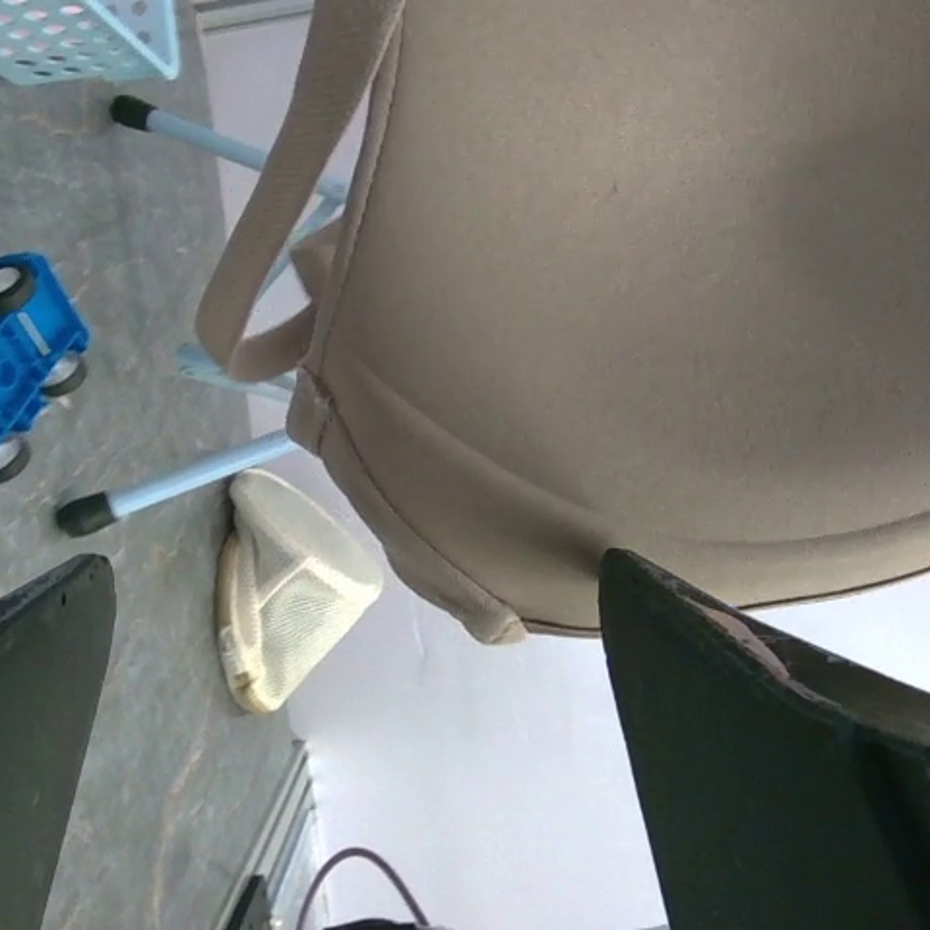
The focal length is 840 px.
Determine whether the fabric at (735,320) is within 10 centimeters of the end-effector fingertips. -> Yes.
